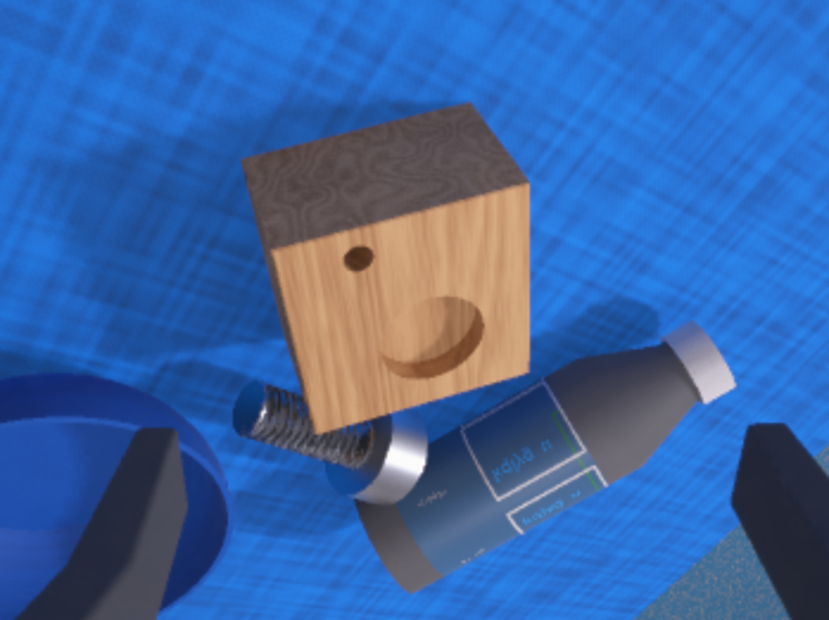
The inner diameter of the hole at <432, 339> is 3 centimeters.
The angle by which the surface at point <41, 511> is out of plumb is 90°.
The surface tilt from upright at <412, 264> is 90°.
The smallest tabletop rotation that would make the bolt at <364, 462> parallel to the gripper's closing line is 39°.
